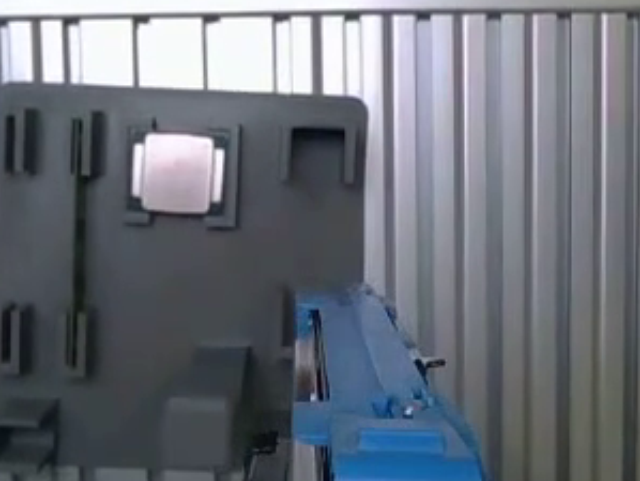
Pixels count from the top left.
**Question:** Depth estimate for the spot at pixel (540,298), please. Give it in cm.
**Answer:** Maybe 48.7 cm.

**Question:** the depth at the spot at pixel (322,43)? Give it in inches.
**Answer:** Looks like 18.6 in.

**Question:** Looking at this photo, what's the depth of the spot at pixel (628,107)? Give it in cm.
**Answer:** Looks like 48.5 cm.

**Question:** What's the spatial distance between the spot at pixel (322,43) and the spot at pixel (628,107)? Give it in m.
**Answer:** It's about 0.178 m.

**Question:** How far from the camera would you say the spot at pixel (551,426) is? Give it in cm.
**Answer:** 49.3 cm from the camera.

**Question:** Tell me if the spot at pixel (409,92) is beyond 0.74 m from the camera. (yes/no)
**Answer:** no

